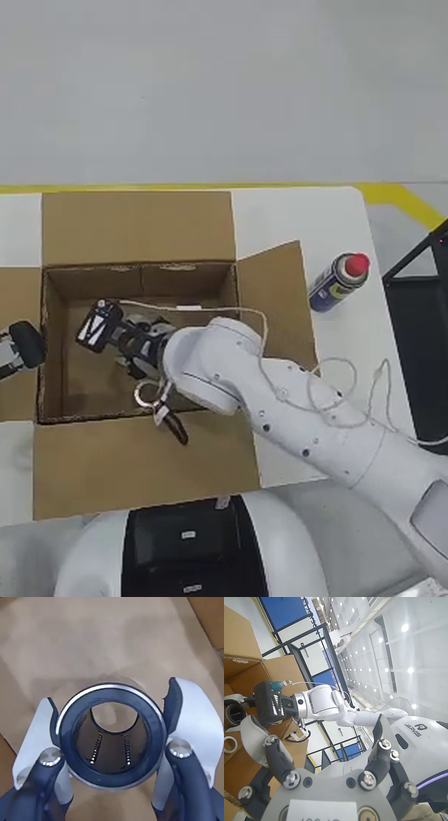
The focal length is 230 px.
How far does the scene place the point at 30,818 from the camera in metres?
0.069

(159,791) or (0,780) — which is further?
(0,780)

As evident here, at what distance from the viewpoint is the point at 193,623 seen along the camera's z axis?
20.3 centimetres

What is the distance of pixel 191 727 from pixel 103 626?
0.145 metres

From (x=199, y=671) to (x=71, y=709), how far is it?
0.157 m

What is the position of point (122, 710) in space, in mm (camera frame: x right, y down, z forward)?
(8, 2, 217)

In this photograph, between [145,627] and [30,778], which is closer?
[30,778]

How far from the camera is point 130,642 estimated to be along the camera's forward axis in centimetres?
20.5

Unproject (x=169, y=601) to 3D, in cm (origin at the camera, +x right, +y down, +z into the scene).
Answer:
(5.0, -9.6, 19.9)

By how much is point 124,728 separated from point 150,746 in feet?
0.400

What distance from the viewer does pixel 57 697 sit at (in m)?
0.214

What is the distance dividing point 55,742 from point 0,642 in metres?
0.149

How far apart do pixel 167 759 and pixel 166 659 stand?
0.143 meters

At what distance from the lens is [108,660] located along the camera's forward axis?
0.208 meters

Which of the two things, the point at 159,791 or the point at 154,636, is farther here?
the point at 154,636

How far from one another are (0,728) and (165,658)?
0.168m

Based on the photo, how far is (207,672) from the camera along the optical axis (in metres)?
0.212

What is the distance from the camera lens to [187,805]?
0.071m

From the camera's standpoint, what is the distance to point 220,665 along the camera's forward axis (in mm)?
211

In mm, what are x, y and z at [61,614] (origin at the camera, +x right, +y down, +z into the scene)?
(-46, -84, 199)

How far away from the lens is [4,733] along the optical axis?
0.219 metres
